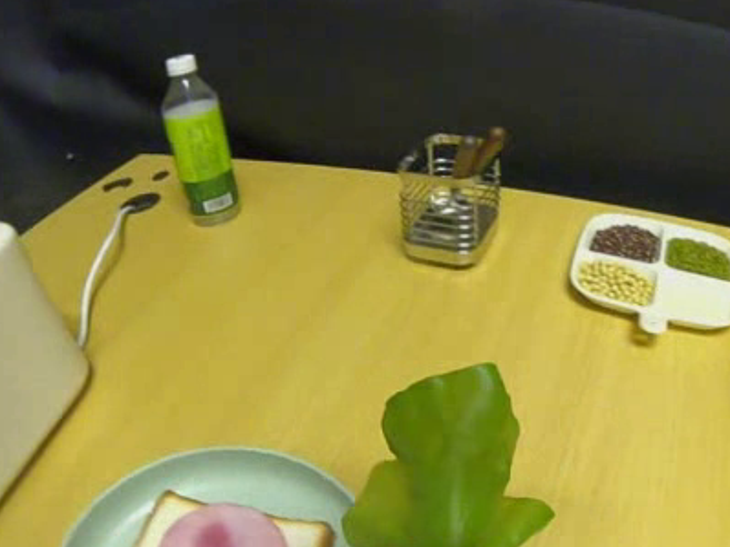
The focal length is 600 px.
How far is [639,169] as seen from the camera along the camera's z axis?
0.653 m

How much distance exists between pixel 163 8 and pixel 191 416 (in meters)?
0.679

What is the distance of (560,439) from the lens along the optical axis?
0.372 metres

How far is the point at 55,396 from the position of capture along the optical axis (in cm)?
41.3

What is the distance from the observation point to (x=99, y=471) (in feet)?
1.260

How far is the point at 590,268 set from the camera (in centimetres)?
51.4

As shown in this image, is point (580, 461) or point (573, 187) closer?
point (580, 461)

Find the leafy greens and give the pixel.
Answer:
(447, 478)

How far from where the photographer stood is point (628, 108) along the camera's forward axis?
618mm

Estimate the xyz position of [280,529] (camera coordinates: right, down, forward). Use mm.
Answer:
(-52, 160, 304)

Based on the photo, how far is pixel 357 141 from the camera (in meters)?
0.789

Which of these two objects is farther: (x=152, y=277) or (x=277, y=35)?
(x=277, y=35)

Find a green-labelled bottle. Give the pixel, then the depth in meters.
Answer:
(200, 141), 0.625 meters

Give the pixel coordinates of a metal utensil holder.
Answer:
[447, 200]

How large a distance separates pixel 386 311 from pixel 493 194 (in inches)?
6.88

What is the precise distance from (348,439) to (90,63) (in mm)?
849

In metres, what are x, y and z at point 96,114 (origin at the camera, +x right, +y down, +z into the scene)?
(-0.465, -0.318, 0.925)

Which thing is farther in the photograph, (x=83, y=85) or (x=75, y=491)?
(x=83, y=85)

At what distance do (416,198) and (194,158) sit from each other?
0.259m

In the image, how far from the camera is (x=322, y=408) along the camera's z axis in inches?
16.65
